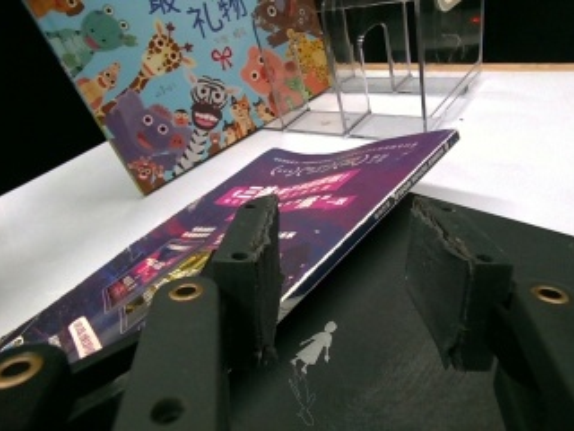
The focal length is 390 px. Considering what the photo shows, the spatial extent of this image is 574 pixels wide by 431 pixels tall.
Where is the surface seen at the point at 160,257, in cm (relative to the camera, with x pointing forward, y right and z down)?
(27.2, -8.5, 2.9)

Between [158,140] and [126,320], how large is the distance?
0.713 feet

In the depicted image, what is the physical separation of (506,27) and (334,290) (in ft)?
6.506

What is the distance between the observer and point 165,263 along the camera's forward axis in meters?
0.257

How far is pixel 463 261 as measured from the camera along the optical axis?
0.071m

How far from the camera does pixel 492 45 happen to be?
1.802m

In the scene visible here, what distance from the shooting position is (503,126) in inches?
12.19

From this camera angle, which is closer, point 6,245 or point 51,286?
point 51,286

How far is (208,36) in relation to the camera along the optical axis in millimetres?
387

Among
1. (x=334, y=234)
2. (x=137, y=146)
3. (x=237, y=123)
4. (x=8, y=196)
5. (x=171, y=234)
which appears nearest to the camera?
(x=334, y=234)

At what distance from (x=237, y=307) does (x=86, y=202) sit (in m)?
0.388

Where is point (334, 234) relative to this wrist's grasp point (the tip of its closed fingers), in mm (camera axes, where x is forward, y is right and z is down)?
(69, 6, 2)

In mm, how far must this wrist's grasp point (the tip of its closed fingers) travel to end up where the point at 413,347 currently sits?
58

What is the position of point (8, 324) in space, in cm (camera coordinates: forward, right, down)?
(28.4, -19.4, 7.6)

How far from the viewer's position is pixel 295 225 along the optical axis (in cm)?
20.6

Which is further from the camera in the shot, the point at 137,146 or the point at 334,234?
the point at 137,146

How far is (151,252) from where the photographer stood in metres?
0.284

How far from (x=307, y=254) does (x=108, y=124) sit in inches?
10.22

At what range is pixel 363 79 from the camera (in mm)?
364

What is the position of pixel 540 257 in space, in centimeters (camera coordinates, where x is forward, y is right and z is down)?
(15.3, 10.4, 1.7)

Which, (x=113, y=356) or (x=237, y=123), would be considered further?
(x=237, y=123)

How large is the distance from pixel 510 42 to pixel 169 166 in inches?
73.03

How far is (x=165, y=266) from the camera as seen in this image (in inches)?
9.95

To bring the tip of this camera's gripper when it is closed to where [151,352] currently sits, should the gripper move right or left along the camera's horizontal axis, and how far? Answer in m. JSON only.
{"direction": "left", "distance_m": 0.036}

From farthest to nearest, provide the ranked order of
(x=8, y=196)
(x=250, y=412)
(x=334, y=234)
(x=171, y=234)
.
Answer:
(x=8, y=196) → (x=171, y=234) → (x=334, y=234) → (x=250, y=412)

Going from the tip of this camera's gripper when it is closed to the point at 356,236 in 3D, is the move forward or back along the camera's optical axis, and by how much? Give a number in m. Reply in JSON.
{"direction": "forward", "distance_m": 0.065}
